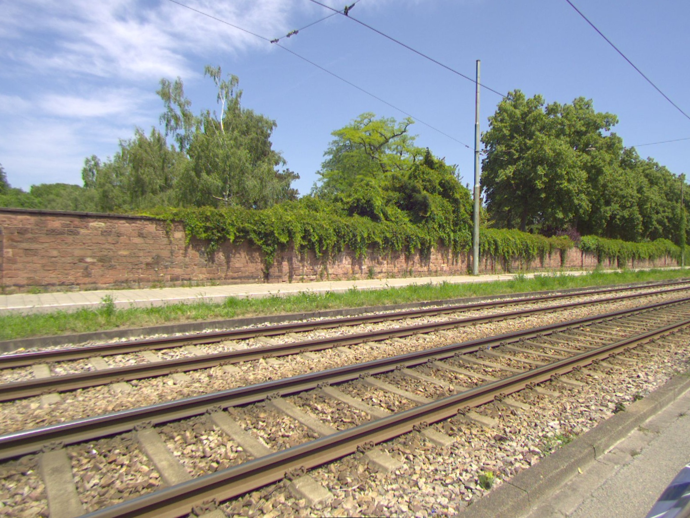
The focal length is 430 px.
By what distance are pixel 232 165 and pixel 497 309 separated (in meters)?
22.0

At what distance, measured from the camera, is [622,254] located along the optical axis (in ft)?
138

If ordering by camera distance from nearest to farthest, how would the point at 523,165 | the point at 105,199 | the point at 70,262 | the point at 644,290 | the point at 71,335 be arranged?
the point at 71,335
the point at 70,262
the point at 644,290
the point at 523,165
the point at 105,199

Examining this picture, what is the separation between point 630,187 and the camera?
4324 centimetres

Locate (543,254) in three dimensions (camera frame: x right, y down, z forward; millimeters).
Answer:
(14259, -322, 30361)

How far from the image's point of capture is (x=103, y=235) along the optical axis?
40.4 feet

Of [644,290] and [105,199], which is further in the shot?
[105,199]

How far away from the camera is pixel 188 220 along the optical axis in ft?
44.6

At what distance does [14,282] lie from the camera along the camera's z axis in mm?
11072

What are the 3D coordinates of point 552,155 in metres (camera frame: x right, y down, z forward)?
(17.45, -8.35, 35.46)

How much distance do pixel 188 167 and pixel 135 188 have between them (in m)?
15.3

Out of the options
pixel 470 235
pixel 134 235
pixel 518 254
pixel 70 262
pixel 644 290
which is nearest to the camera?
pixel 70 262

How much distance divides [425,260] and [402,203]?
303 centimetres

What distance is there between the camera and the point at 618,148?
45031 mm

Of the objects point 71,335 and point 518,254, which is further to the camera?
point 518,254

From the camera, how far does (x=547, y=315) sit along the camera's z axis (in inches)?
424

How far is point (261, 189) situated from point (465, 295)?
21.1m

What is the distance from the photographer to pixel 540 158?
118ft

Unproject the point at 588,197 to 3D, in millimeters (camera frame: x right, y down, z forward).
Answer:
(21910, -5312, 37904)

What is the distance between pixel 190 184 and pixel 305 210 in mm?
14734

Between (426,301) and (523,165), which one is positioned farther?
(523,165)

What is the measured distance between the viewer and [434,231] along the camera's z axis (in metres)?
21.4

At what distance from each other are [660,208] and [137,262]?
7081 cm
